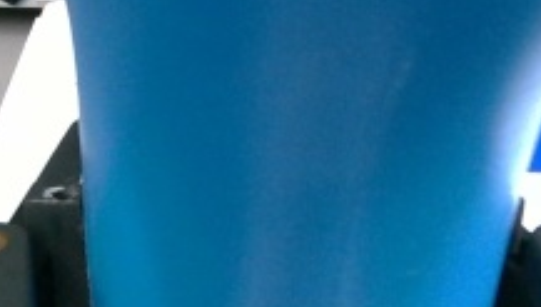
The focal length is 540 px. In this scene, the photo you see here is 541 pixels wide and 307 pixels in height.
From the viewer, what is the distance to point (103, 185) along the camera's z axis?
6.3 centimetres

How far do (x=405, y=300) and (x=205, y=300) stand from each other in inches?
0.91

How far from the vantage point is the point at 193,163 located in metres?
0.055

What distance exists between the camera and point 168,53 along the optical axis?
4.9 centimetres

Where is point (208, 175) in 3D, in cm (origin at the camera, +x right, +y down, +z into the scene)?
(-0.7, 0.2, 5.6)

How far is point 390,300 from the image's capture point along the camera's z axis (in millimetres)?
66

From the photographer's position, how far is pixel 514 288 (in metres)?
0.083

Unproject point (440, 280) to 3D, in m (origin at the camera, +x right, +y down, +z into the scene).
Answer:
(0.019, 0.015, 0.067)

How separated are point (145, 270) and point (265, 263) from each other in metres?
0.015

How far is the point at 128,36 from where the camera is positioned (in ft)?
0.164

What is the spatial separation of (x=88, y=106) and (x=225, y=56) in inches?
0.80

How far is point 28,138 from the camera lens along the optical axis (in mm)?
297

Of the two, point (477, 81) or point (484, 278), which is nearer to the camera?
point (477, 81)

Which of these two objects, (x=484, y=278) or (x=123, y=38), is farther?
(x=484, y=278)

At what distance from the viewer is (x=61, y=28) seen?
1.360 ft

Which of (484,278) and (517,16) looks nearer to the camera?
(517,16)

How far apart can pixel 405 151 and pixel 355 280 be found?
1.7 centimetres

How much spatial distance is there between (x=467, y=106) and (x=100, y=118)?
0.123ft

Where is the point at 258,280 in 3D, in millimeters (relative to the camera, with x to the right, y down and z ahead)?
(-2, 14, 62)

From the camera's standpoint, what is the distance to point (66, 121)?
315 millimetres
